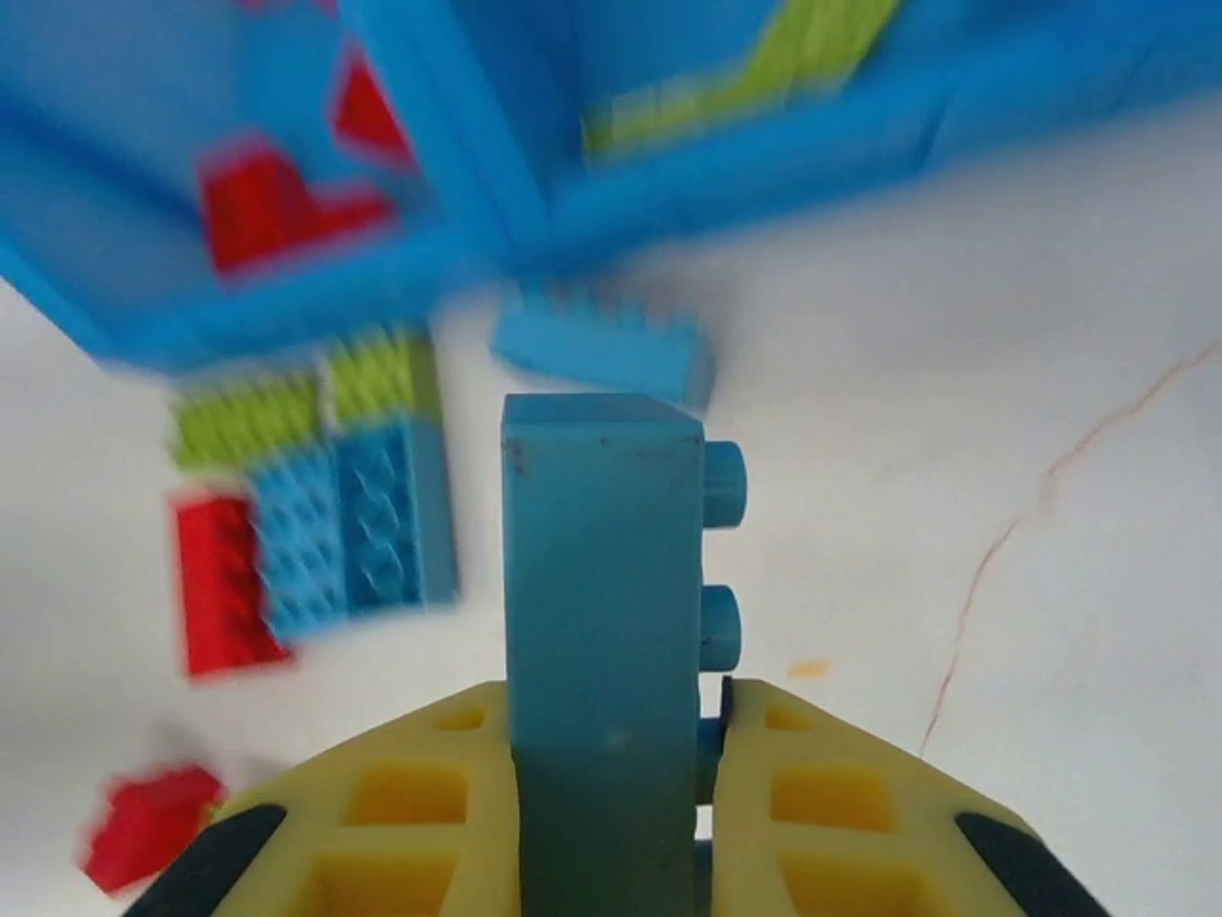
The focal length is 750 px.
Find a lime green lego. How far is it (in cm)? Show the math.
Location: (384, 373)
Edge pixels: (331, 379), (436, 375)
Apparent size = sqrt((436 - 331)**2 + (379 - 375)**2) = 105 px
True size ~ 3.6 cm
Distance from the camera = focal length * true size / apparent size = 750 * 3.6 / 105 = 25.7 cm
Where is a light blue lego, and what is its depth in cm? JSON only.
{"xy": [617, 486], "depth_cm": 6.9}
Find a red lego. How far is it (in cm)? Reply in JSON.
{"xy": [155, 812], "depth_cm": 24.4}
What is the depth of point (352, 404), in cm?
25.3
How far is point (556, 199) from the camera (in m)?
0.20
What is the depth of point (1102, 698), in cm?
19.1
